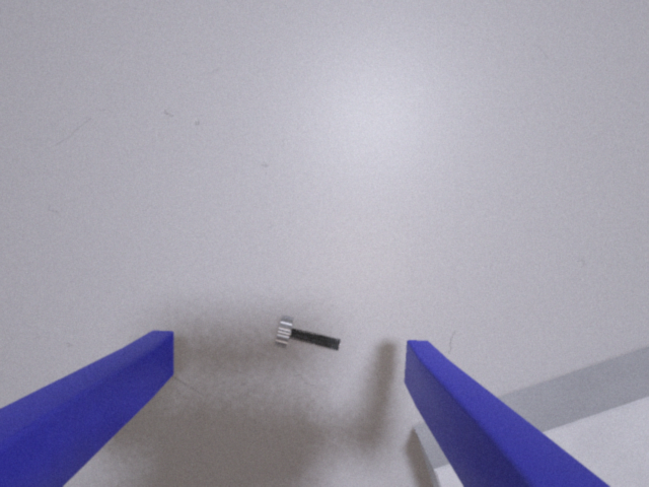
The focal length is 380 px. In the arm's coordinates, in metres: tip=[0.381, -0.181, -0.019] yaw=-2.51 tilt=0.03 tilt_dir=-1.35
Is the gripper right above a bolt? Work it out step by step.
Bolt: at (311, 337)
Going straight down, the gripper lands at: (293, 337)
Offset right in the picture ≈ 0.009 m
Offset up in the picture ≈ 0.001 m
Picture right, in the arm's axes = (cos(yaw), sin(yaw)) = (cos(-2.51), sin(-2.51)) = (-0.807, -0.590)
Picture up, in the arm's axes = (-sin(yaw), cos(yaw)) = (0.590, -0.807)
Move = offset right × picture right + offset up × picture up = 0.009 × (-0.807, -0.590) + 0.001 × (0.590, -0.807) = (-0.007, -0.006) m
Goal = tip + move = (0.381, -0.181) + (-0.007, -0.006) = (0.374, -0.187) m
Distance to move = √((-0.007)² + (-0.006)²) = 0.009 m
Lined up (within 0.02 m)? 0.009 < 0.02, so yes
